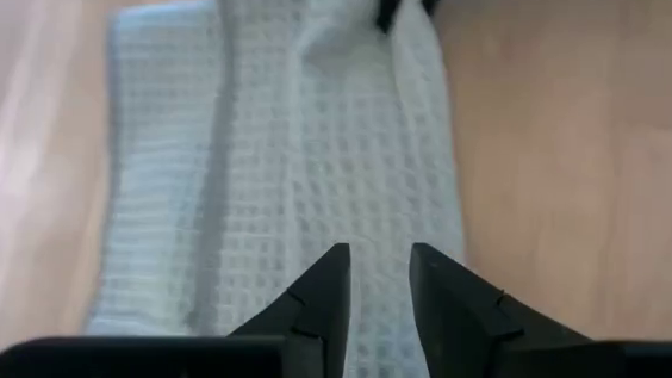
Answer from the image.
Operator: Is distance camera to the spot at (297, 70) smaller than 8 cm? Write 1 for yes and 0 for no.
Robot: 0
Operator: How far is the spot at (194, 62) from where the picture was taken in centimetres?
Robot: 20.3 cm.
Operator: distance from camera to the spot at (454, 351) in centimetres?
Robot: 7.4 cm.
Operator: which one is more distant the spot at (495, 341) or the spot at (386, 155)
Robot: The spot at (386, 155).
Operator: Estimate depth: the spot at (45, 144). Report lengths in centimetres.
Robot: 23.1 cm.
